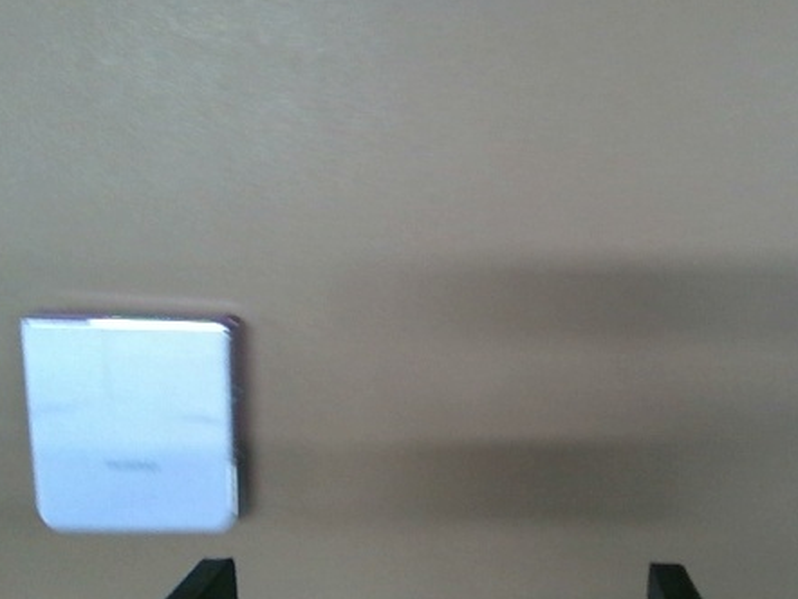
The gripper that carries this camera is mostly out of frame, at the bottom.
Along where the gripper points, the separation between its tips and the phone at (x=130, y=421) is 11 centimetres.
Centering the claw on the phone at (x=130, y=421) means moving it 13 centimetres to the left and 1 centimetre up.
